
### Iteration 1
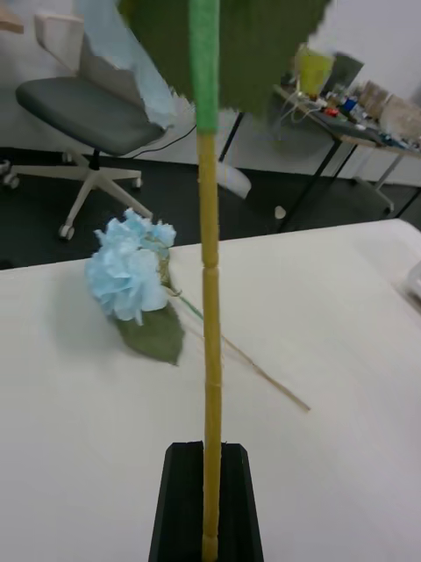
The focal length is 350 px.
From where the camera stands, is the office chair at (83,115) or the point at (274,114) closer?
The office chair at (83,115)
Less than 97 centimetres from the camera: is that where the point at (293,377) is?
Yes
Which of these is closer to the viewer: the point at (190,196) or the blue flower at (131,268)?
The blue flower at (131,268)
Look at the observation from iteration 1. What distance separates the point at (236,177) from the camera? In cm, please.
240 centimetres

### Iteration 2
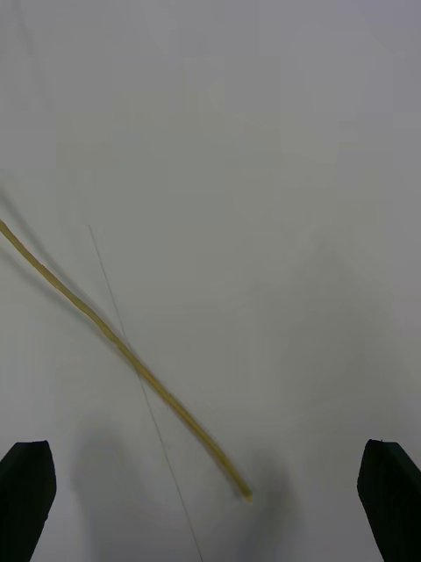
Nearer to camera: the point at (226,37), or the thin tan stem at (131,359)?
The thin tan stem at (131,359)
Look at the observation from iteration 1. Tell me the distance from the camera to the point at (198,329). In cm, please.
42 centimetres
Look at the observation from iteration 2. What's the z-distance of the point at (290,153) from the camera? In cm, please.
17 centimetres

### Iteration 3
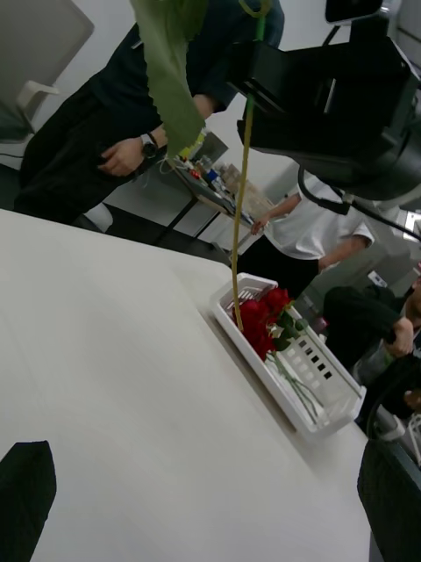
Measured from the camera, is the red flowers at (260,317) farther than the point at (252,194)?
No
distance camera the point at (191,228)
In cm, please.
369 centimetres
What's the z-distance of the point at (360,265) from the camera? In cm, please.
521 centimetres
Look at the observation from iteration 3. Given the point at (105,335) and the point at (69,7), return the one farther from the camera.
The point at (69,7)
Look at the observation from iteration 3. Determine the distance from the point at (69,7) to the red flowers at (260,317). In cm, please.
154 centimetres
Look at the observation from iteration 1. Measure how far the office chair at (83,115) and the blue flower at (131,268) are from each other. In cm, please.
120 centimetres
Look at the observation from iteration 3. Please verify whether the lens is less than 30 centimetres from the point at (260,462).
No
